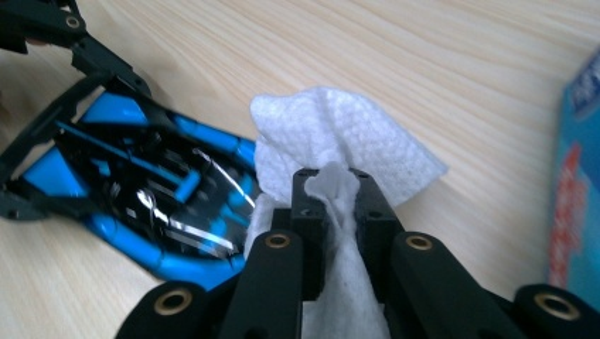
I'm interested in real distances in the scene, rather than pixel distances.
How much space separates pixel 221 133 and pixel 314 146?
0.188 feet

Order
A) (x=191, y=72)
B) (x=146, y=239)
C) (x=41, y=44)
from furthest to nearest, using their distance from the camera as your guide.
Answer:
(x=191, y=72), (x=41, y=44), (x=146, y=239)

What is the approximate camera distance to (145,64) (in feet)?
0.645

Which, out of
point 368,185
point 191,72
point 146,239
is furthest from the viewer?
point 191,72

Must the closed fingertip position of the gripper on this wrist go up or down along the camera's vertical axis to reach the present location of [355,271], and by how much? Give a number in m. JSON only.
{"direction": "down", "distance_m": 0.018}

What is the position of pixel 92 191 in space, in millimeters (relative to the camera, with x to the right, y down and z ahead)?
(-82, 9, 121)

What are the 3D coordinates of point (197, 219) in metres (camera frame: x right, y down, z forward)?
(-0.037, 0.018, 0.112)

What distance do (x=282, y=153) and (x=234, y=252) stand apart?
0.034 metres

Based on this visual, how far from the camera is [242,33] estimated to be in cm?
20.1

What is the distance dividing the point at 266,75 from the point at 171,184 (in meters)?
0.092

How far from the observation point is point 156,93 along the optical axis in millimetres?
183

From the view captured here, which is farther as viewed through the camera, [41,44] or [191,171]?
[41,44]

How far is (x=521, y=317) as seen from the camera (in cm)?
5.2

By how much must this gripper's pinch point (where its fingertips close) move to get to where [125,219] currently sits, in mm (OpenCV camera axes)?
(-74, 12, 2)

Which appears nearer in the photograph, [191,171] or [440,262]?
[440,262]

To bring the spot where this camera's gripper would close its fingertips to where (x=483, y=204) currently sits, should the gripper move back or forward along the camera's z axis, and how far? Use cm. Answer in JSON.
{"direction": "forward", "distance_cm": 1.8}

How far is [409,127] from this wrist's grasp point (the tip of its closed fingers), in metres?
0.066

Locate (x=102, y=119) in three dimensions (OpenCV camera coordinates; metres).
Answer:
(-0.088, -0.022, 0.137)

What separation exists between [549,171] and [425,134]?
0.054 m

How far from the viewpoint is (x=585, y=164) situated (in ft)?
0.326

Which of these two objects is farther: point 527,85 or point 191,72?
point 191,72

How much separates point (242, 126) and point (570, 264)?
142mm

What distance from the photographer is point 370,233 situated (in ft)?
0.237

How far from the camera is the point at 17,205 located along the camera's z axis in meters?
0.122

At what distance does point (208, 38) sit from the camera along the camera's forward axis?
20.1 cm

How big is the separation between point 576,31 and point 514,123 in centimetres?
7.8

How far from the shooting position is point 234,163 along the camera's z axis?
107mm
